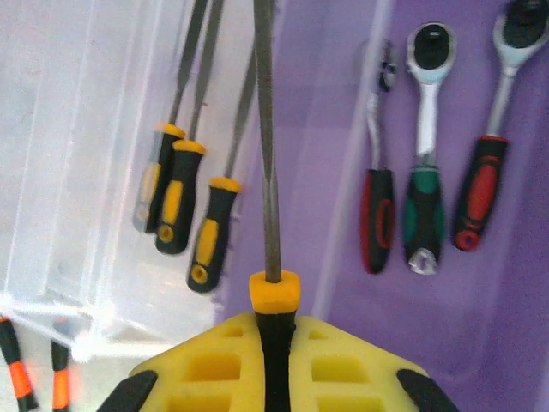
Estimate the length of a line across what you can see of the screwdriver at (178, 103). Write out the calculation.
Real span ≈ 12.0 cm
Edges: (140, 231), (202, 25)
Span in the image = √((202 - 140)² + (231 - 25)²) = 215 px
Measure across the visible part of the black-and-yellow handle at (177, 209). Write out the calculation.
Real span ≈ 6.1 cm
Edges: (169, 254), (190, 141)
Span in the image = √((190 - 169)² + (254 - 141)²) = 115 px
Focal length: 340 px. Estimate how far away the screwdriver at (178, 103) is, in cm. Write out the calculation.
Depth = focal length · real span / span in the image = 340 · 12.0 / 215 = 19.0 cm
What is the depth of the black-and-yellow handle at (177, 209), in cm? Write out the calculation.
Depth = focal length · real span / span in the image = 340 · 6.1 / 115 = 18.0 cm
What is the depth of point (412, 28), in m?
0.22
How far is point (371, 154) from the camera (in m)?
0.22
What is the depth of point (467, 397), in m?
0.21
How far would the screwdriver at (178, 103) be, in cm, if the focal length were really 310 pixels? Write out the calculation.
Depth = focal length · real span / span in the image = 310 · 12.0 / 215 = 17.3 cm
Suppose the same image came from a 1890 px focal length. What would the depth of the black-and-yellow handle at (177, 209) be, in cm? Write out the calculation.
Depth = focal length · real span / span in the image = 1890 · 6.1 / 115 = 100.3 cm
